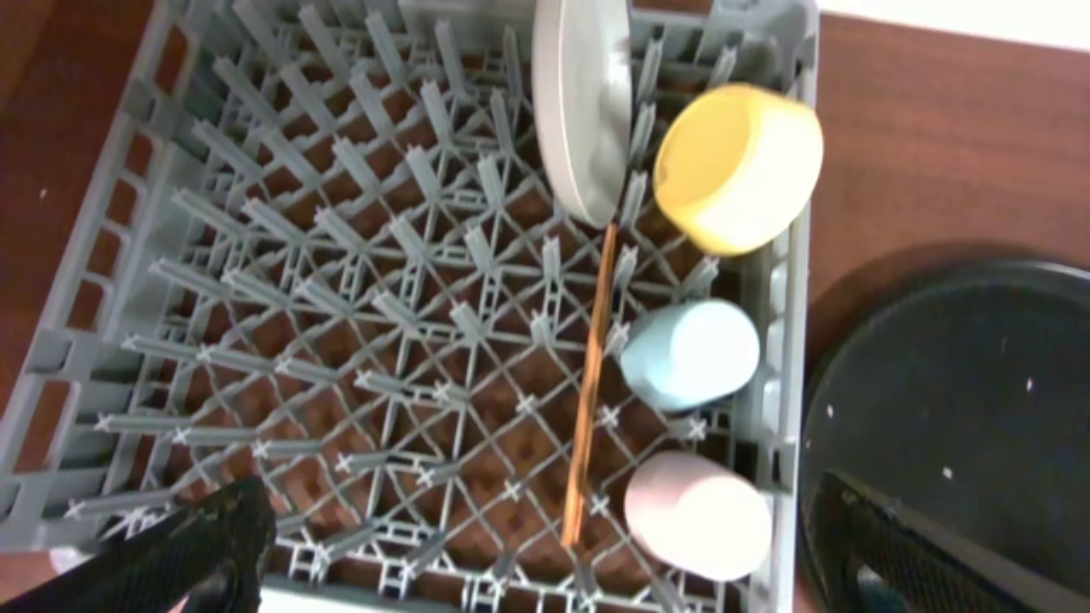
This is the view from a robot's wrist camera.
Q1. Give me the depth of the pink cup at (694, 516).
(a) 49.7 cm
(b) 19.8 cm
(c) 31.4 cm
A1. (c) 31.4 cm

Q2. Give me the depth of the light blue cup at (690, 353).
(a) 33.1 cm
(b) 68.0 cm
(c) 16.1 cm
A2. (a) 33.1 cm

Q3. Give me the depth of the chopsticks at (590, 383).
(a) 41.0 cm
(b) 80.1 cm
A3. (a) 41.0 cm

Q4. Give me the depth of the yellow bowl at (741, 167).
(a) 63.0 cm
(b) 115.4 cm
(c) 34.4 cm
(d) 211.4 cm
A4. (c) 34.4 cm

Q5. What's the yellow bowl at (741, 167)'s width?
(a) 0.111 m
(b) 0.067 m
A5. (a) 0.111 m

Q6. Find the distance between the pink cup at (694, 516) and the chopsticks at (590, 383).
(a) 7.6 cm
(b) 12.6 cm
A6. (b) 12.6 cm

